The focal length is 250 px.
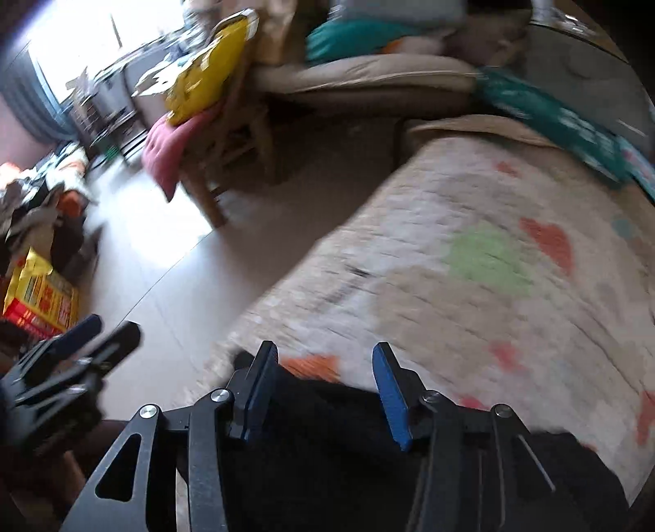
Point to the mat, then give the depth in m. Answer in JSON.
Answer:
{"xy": [471, 266], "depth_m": 0.206}

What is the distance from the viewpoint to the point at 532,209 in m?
0.225

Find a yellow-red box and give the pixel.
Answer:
(41, 299)

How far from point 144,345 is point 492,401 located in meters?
0.784

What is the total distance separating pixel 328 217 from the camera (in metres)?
0.722

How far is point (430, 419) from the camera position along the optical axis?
6.7 centimetres

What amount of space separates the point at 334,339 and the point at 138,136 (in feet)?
7.010

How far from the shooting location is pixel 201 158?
1.874 feet

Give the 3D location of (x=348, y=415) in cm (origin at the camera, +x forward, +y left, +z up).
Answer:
(15.4, -1.7, -9.1)

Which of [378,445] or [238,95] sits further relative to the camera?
[238,95]

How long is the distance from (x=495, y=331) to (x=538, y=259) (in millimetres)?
110

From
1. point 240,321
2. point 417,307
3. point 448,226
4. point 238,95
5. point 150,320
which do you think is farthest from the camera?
point 150,320

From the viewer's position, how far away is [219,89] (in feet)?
1.457

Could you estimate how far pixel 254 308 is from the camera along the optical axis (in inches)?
10.75

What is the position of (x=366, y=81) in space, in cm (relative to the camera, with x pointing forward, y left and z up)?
(33.3, -7.6, 35.3)

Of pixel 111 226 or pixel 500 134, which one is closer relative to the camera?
pixel 500 134

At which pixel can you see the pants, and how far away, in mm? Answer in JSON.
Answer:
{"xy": [328, 450], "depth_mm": 143}

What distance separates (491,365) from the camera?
0.164 meters

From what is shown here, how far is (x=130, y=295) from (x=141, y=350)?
8.58 inches

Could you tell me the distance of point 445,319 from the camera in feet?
0.615
